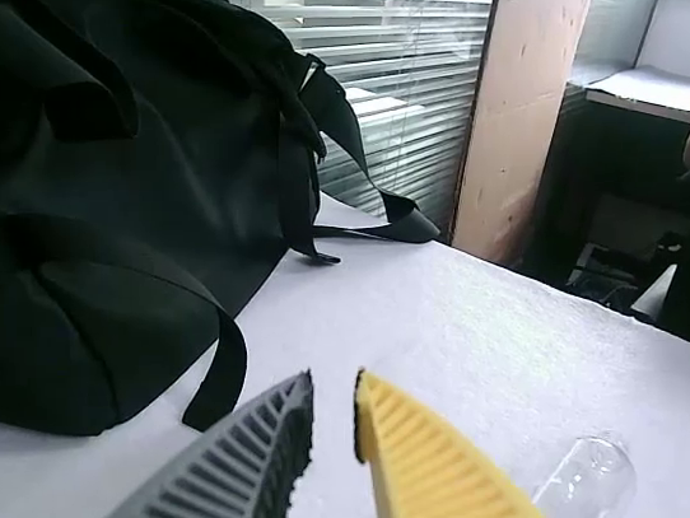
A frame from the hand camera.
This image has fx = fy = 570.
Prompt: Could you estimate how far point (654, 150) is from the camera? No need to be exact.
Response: 157cm from the camera.

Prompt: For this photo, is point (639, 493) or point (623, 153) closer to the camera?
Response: Should be point (639, 493).

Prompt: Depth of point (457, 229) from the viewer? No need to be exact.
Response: The camera is 108cm from point (457, 229).

